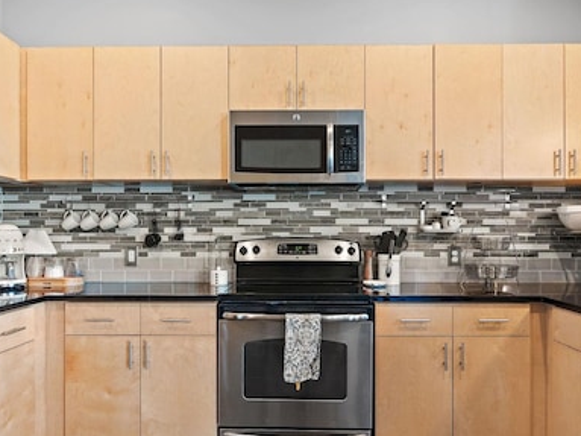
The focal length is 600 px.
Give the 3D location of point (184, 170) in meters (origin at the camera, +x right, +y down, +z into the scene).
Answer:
(-0.55, -0.24, 3.15)

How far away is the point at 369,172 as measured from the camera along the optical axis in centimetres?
312

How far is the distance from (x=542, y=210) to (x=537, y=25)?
104cm

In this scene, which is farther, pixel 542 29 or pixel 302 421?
pixel 542 29

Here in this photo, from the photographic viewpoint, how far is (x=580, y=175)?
10.1 ft

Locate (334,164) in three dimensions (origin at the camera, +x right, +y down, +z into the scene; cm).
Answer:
(22, -27, 306)

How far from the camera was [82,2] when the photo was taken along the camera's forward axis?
3527mm

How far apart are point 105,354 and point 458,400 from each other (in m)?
1.69

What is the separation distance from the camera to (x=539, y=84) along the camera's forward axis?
10.2ft

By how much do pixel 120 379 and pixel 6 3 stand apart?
7.42ft

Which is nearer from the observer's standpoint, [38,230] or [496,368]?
[496,368]

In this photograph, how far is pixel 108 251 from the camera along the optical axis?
11.4 ft

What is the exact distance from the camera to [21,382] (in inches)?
103

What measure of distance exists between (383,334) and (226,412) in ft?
2.71

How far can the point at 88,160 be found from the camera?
3.16 metres

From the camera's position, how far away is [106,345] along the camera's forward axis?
2850 mm

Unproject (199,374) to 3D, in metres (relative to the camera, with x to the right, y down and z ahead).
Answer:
(-0.43, 0.74, 2.82)

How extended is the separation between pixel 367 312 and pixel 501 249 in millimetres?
1080

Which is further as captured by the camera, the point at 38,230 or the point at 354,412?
the point at 38,230

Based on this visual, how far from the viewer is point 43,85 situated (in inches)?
125

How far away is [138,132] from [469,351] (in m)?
1.99
